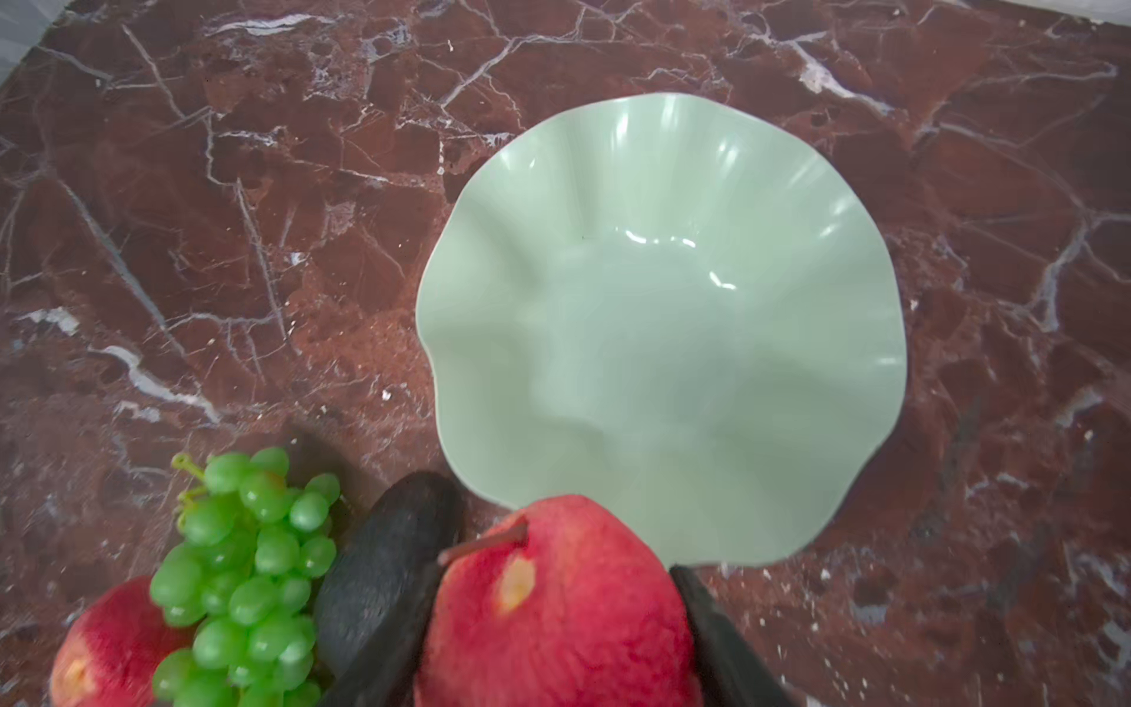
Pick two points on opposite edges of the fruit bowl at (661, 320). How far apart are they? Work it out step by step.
True span ≈ 22.5 cm
Edge pixels: (438, 243), (899, 406)
Span in the image = √((899 − 438)² + (406 − 243)²) = 489 px
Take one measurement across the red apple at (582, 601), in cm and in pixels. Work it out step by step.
True span ≈ 4.6 cm
Edge pixels: (436, 601), (681, 601)
Span in the image = 681 − 436 = 245 px
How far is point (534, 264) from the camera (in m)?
0.247
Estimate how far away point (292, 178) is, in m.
0.309
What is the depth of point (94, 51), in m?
0.367
